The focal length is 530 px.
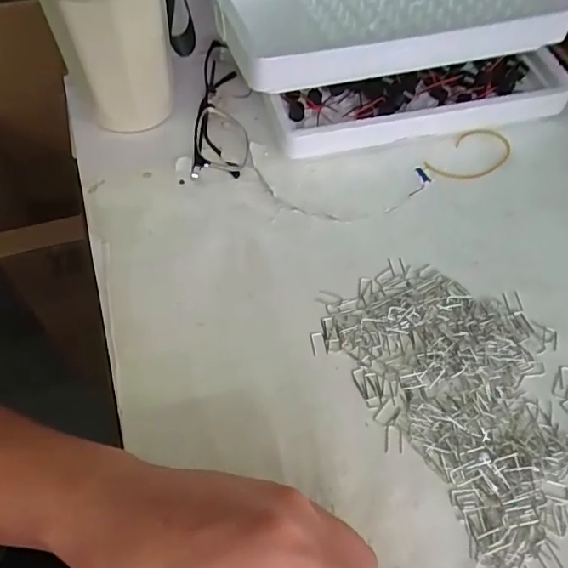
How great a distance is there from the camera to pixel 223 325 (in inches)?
12.48

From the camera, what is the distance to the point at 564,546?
10.00 inches

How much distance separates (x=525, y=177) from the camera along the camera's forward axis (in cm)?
39.8

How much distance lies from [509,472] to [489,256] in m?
0.144

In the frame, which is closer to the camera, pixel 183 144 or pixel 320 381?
pixel 320 381

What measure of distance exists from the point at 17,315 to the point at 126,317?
0.712 metres

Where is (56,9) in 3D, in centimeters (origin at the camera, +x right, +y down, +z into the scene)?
(-13.8, -16.7, 31.9)

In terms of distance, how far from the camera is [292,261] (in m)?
0.344

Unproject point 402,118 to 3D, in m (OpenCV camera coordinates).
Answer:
(0.089, -0.124, 0.393)

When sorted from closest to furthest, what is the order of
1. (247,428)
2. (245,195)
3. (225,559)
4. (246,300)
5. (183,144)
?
(225,559) < (247,428) < (246,300) < (245,195) < (183,144)

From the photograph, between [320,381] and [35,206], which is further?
[35,206]

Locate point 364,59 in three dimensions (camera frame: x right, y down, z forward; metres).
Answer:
(0.052, -0.144, 0.337)

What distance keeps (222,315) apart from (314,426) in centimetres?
8.7

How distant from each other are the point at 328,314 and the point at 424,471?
10.5 centimetres

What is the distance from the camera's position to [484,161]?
407mm

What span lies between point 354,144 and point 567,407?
22.6cm

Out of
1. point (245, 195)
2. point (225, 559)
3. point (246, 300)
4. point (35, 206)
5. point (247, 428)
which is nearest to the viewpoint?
point (225, 559)

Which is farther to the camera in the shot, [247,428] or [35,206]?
[35,206]

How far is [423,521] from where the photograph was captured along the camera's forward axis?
10.22 inches

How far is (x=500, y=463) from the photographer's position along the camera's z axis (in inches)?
10.76

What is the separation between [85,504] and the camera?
0.214 metres

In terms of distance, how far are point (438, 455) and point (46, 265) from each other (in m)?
0.734

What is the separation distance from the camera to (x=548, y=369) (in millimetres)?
306
